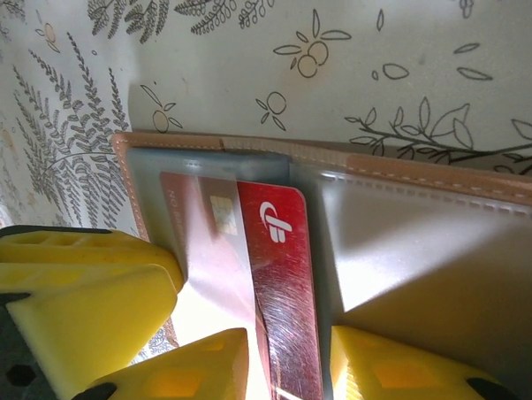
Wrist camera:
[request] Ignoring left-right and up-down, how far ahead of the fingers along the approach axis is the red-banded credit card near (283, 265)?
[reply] 0.7 cm
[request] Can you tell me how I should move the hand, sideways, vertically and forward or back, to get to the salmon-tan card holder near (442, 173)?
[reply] right 2.9 cm, up 5.1 cm, back 0.7 cm
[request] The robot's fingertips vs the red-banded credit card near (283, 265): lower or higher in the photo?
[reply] lower
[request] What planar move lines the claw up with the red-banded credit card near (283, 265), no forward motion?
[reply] left 0.2 cm, up 2.0 cm
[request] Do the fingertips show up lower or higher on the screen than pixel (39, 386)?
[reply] higher
